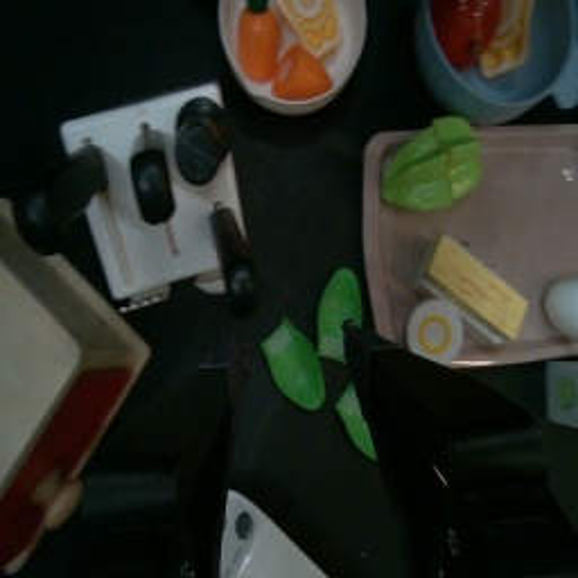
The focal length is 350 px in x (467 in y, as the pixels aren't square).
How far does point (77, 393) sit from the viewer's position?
0.185 metres

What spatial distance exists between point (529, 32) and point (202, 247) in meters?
0.310

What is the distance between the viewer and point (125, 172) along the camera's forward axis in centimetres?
15.9

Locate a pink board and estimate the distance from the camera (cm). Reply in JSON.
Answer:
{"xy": [509, 170], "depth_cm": 30.9}

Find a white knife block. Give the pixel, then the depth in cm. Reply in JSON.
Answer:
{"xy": [118, 208], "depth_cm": 16.3}

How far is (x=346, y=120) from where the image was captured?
1.001 ft

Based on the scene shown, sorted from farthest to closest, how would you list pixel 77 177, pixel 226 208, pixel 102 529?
pixel 226 208, pixel 77 177, pixel 102 529

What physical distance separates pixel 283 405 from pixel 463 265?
15.9 cm

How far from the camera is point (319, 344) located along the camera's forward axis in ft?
0.904

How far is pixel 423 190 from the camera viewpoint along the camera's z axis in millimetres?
274

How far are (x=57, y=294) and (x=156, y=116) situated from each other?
0.123 m

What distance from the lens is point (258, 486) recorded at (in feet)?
0.882

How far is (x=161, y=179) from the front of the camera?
0.355ft

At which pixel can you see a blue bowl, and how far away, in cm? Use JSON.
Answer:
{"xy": [502, 37], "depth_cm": 28.9}

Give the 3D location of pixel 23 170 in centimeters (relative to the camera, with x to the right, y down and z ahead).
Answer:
(-21.0, -7.4, 28.1)

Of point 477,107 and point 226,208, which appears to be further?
point 477,107

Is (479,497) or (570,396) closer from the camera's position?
(479,497)

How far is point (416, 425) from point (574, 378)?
276 mm

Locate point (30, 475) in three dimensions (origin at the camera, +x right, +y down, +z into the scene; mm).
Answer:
(-132, 72, 183)

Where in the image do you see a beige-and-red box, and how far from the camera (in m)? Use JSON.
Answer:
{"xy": [50, 384], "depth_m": 0.164}

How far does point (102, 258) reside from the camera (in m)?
0.169
